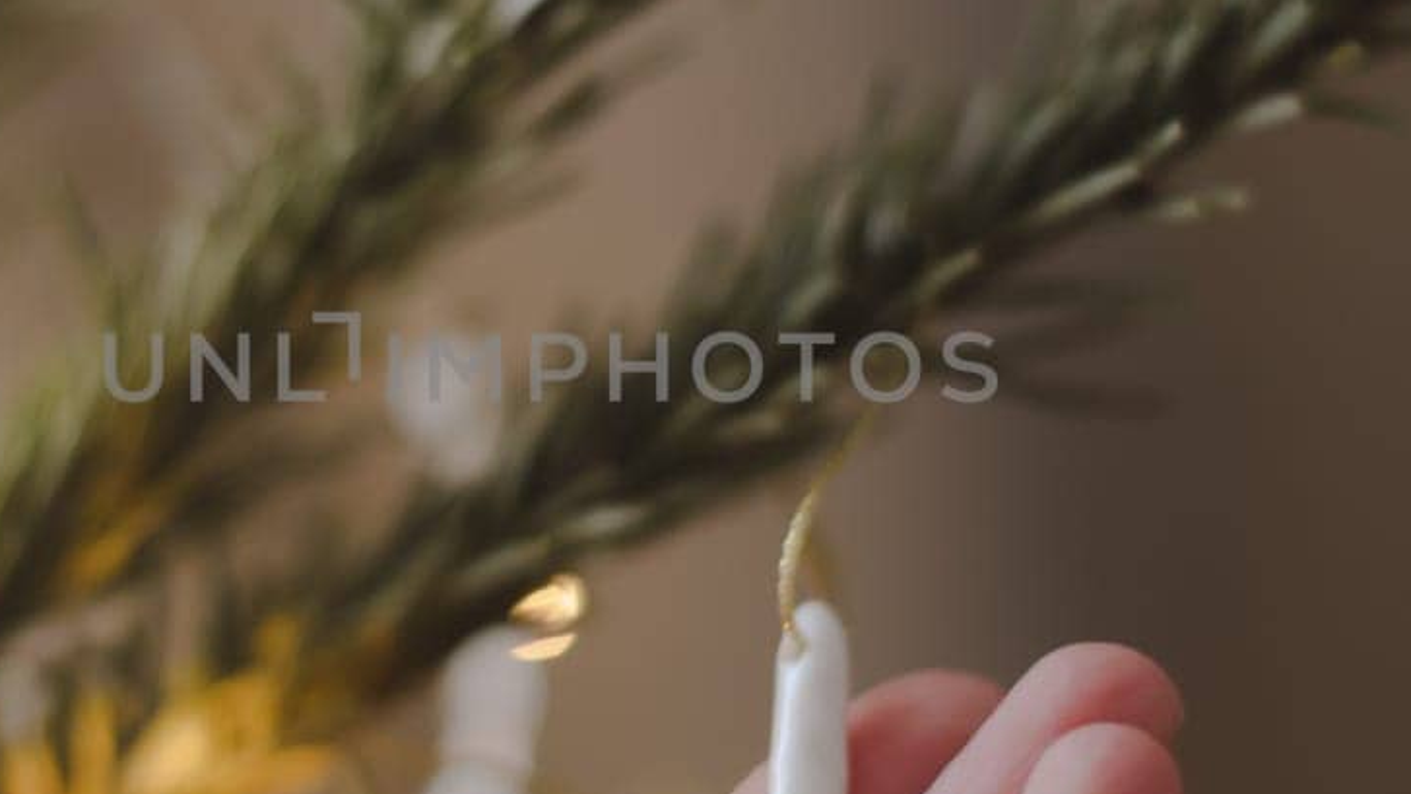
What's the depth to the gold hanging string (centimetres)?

23.9 cm

